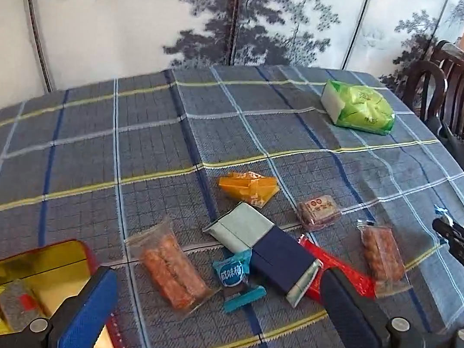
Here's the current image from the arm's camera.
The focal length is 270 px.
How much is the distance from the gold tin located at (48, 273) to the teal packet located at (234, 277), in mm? ~192 millimetres
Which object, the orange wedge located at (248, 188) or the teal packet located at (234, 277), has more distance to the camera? the orange wedge
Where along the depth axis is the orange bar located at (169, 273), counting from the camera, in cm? ~23.5 centimetres
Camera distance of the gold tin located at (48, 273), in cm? ~22.8 centimetres
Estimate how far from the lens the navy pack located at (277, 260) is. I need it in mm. ~246 millimetres
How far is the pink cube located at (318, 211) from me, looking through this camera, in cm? ~28.6 centimetres
